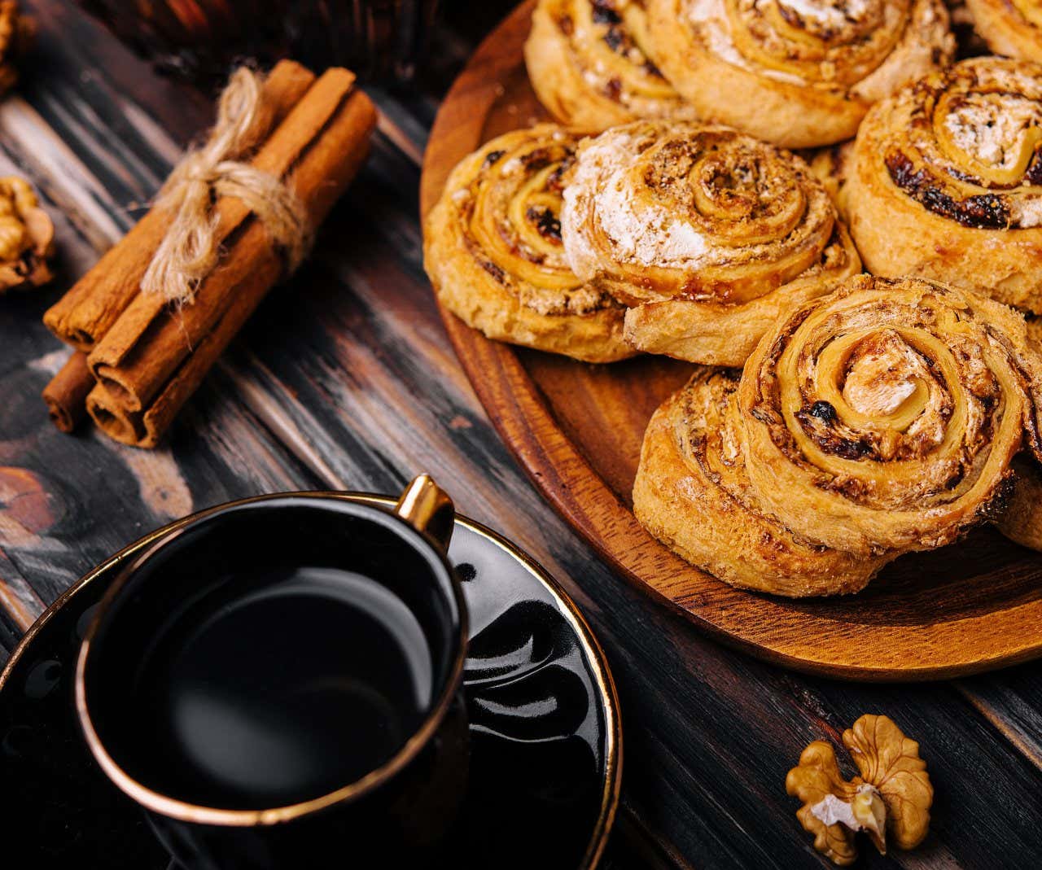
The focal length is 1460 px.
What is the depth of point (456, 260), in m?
0.304
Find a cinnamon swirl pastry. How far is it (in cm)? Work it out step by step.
Position in the image: (700, 235)
Opposite edges: (565, 192), (856, 271)
Size in the image = sqrt((856 - 565)**2 + (271 - 192)**2) = 302 px
Actual size ~ 5.9 cm
Depth = focal length * actual size / size in the image = 1460 * 5.9 / 302 = 28.5 cm
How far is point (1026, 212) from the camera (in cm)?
28.2
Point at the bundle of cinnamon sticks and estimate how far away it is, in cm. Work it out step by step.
Position in the image: (194, 333)
Opposite edges: (66, 430), (353, 76)
Size in the image = sqrt((353 - 66)**2 + (430 - 76)**2) = 456 px
Actual size ~ 9.8 cm
Depth = focal length * actual size / size in the image = 1460 * 9.8 / 456 = 31.4 cm
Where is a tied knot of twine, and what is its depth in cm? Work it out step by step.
Position in the image: (222, 181)
Opposite edges: (178, 304), (261, 77)
Size in the image = sqrt((261 - 178)**2 + (304 - 77)**2) = 242 px
Actual size ~ 5.3 cm
Depth = focal length * actual size / size in the image = 1460 * 5.3 / 242 = 32.0 cm
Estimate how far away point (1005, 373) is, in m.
0.268
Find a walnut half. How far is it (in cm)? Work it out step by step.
Position in the image: (865, 794)
Opposite edges: (799, 819), (925, 764)
Size in the image = sqrt((925 - 799)**2 + (819 - 764)**2) = 137 px
Actual size ~ 2.5 cm
Depth = focal length * actual size / size in the image = 1460 * 2.5 / 137 = 26.6 cm
